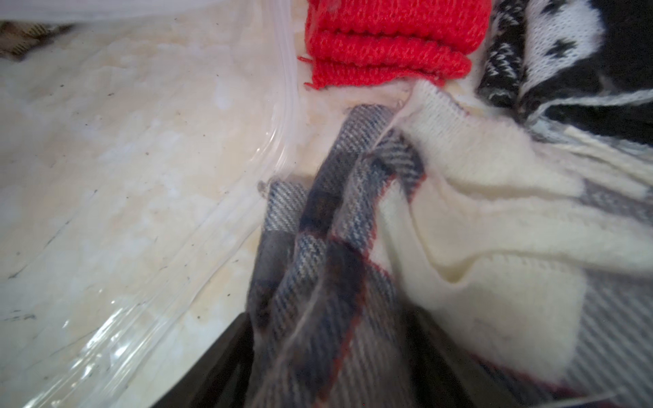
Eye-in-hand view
The z-distance from the camera to the point at (67, 14) is 19.4 centimeters.
The camera is separated from the point at (114, 87) by 16.9 centimeters.
In this image, the depth of the point at (331, 129) is roughly 16.1 centimeters.
The point at (195, 205) is at a depth of 14.0 centimeters.
The distance separating the point at (70, 225) and the point at (182, 180) is roughly 6.6 centimeters.
